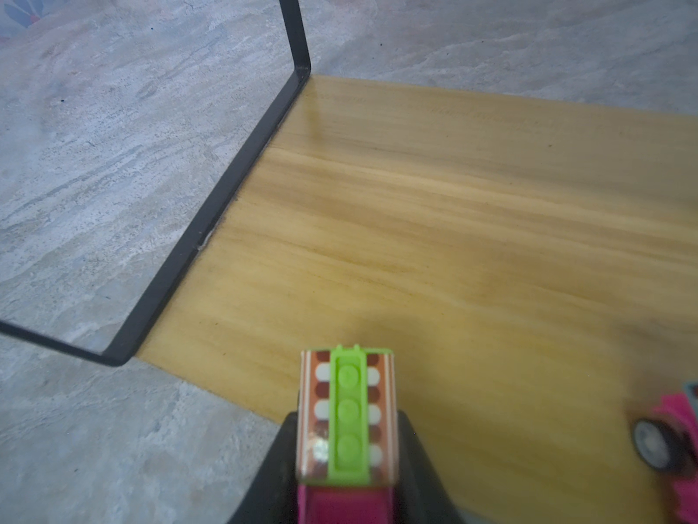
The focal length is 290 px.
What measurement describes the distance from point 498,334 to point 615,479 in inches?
1.88

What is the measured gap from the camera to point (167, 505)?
105mm

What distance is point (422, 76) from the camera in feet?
0.712

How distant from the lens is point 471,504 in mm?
90

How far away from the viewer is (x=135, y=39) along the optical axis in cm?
29.7

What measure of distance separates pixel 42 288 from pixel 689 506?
0.889 ft

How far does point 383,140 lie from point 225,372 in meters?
0.139

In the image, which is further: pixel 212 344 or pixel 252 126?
pixel 252 126

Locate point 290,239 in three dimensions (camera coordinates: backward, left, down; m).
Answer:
(-0.143, 0.029, -0.010)

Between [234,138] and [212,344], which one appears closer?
[212,344]

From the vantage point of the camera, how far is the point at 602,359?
10.5 cm

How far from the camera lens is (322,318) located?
12.2 centimetres

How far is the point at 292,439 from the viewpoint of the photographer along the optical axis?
77 millimetres

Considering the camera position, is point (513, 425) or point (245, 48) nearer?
point (513, 425)

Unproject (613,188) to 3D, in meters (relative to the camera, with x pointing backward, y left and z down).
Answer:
(-0.140, -0.124, -0.032)

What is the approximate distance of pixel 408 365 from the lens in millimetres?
110

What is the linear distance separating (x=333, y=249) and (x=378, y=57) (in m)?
0.180
